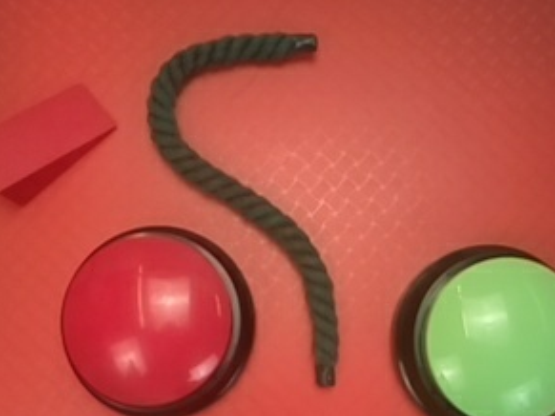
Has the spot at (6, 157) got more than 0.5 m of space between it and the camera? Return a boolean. false
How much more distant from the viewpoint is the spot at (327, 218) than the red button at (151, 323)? approximately 0.040 m
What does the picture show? It shows a curved dark rope, two dome-shaped push buttons and a folded red piece on a red-orange surface.
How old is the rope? Can't tell from the photo.
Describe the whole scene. A dark green twisted rope lies in an S-shaped curve on a textured red-orange surface. Below it are a red dome button on the left and a bright green one on the right, partly cut off, both with black bases. A folded red piece of paper or card sits at the left edge.
